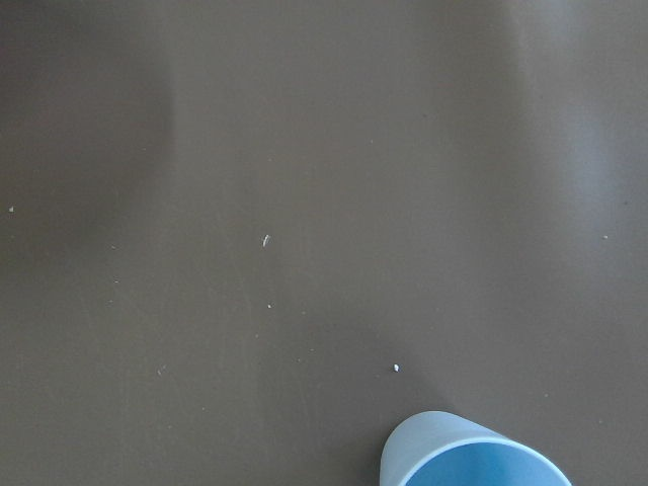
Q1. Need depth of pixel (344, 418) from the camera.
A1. 25.3 centimeters

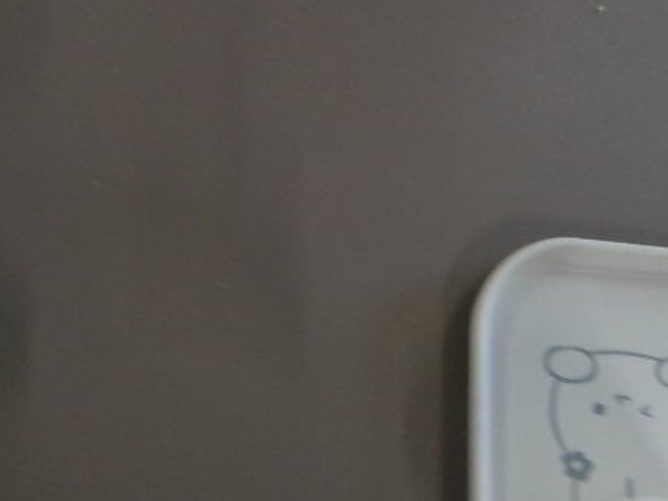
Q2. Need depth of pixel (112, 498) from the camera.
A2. 23.3 centimeters

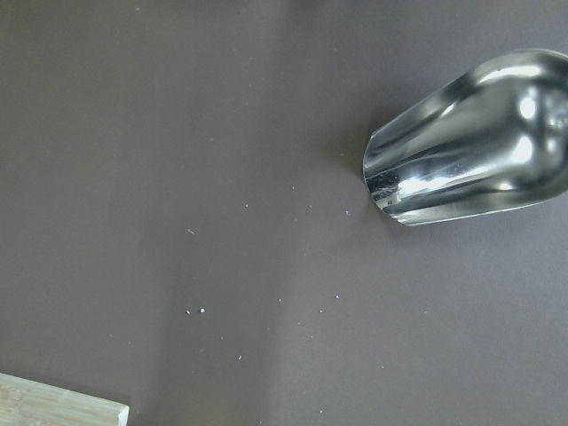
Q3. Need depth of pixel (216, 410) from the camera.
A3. 31.1 centimeters

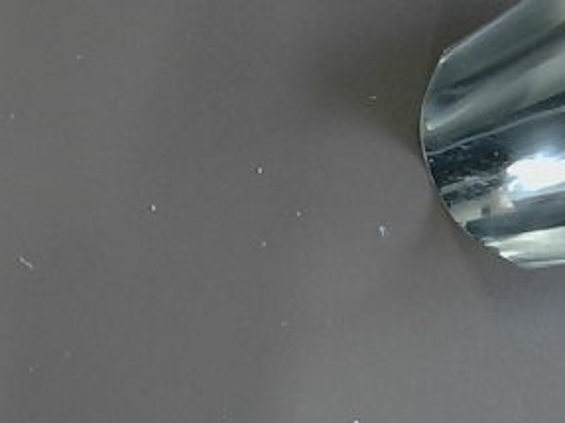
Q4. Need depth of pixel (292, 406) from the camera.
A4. 29.8 centimeters

